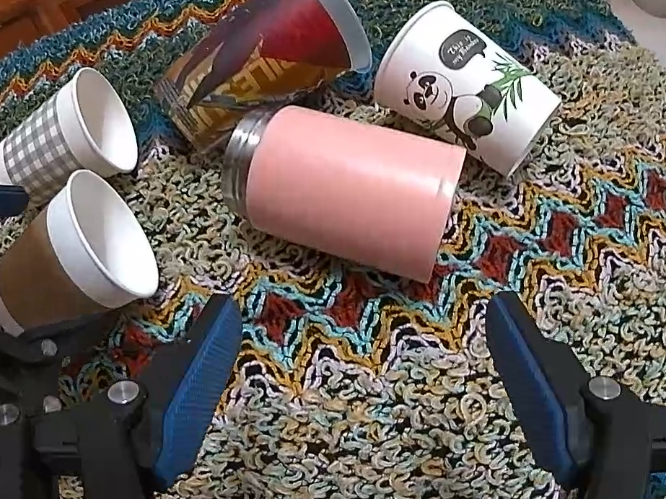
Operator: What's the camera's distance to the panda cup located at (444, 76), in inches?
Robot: Looks like 8 in.
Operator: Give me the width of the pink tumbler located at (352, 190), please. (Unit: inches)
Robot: Maybe 2 in.
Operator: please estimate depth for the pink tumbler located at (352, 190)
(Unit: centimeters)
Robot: It's 18 cm away.
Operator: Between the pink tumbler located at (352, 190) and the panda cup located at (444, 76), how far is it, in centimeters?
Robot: Approximately 8 cm.
